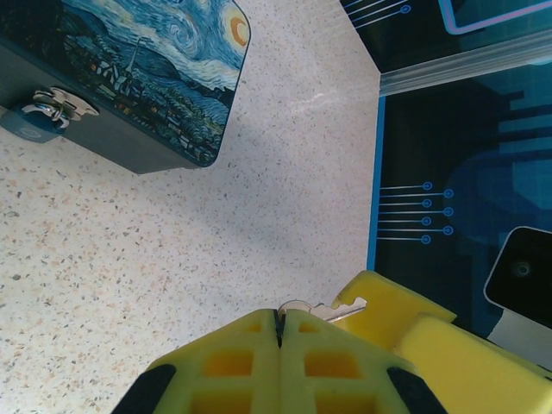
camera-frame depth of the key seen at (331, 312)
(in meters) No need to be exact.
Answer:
0.13
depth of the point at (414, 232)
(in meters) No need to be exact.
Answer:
0.67
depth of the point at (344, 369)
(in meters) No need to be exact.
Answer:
0.07
